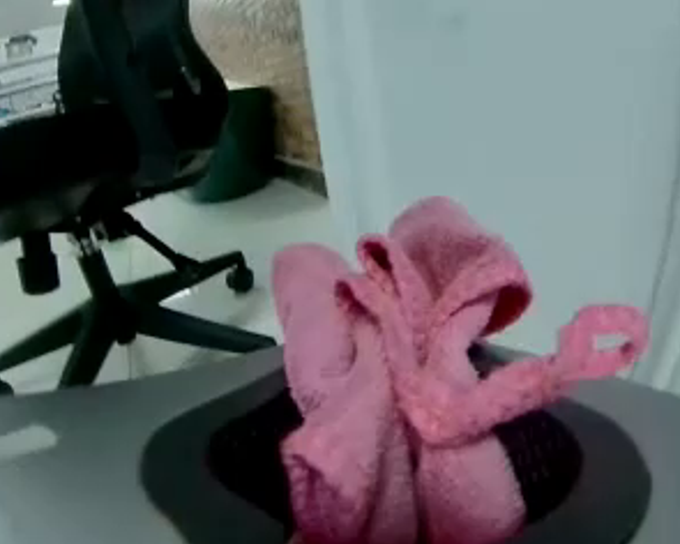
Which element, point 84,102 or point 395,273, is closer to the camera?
point 395,273

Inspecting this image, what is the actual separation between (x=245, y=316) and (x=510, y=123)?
2.529 feet

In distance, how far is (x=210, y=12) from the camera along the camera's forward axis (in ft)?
7.244

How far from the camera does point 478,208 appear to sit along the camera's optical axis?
191 millimetres

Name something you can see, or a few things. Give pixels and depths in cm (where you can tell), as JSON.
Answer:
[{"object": "white panelled sink cabinet", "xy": [547, 26], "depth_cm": 10.5}, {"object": "bunched pink cloth", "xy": [399, 383]}]

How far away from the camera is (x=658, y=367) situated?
12.9 cm

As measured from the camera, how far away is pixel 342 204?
330 millimetres

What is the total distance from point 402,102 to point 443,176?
5.7 cm

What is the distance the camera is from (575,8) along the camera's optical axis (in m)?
0.090

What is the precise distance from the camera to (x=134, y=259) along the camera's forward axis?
1.261 meters

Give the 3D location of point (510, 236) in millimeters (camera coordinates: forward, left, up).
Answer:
(179, -94, 16)

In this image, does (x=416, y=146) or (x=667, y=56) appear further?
(x=416, y=146)

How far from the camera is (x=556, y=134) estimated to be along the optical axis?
0.128 meters

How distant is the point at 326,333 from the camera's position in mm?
97

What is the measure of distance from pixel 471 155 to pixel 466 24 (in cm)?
7.3

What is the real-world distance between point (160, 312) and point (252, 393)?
605mm

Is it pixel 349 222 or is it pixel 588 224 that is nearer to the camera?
pixel 588 224

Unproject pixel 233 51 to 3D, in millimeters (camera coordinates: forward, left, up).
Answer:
(2010, 774, 1425)
